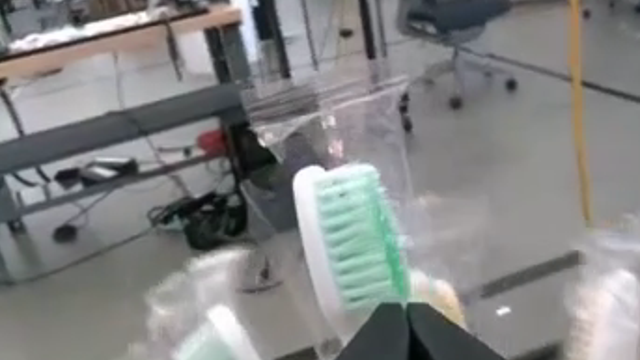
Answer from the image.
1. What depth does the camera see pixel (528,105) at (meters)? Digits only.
3.167
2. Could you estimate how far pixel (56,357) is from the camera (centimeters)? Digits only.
186.3
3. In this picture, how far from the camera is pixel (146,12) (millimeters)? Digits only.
2558
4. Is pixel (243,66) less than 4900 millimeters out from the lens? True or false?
true
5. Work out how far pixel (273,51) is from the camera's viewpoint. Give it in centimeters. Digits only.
305.1
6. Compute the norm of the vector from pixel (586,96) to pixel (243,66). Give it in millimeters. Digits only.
1825
